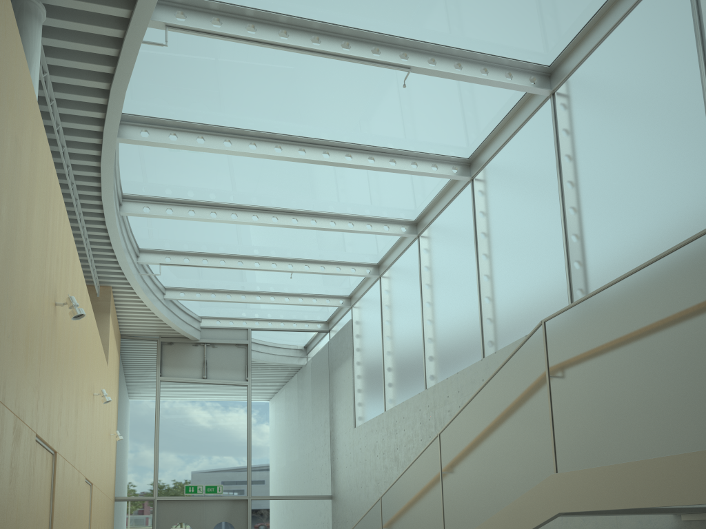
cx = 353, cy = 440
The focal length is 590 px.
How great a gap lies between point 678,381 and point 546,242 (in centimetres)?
402

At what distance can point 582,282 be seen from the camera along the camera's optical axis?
5.78 m

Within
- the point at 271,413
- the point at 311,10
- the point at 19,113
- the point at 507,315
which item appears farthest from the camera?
the point at 271,413

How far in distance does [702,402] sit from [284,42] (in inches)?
191

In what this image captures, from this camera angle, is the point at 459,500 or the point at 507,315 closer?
the point at 459,500

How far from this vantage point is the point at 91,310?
23.1 feet

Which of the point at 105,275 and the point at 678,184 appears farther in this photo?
the point at 105,275

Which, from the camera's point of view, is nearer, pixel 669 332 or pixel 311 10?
pixel 669 332

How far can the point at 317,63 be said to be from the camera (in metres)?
5.88

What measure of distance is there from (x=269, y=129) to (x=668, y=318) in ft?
18.3

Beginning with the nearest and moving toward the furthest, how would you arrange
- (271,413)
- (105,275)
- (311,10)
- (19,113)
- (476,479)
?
(19,113)
(476,479)
(311,10)
(105,275)
(271,413)

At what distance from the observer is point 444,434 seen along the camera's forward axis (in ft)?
16.8

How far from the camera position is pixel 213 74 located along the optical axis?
5912 millimetres

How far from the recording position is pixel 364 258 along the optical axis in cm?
1075

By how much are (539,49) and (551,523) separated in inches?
191

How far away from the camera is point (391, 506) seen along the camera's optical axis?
6208mm

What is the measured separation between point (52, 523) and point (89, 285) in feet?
20.7

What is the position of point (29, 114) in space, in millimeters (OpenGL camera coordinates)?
(-1963, 1977, -3559)

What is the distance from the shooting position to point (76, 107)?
5.56 meters

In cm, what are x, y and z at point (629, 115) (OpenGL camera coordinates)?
(248, 291, -526)

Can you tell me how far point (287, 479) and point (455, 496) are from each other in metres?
8.84

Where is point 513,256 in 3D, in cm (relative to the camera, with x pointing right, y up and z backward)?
(190, 217, -694)

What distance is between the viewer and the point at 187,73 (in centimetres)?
586
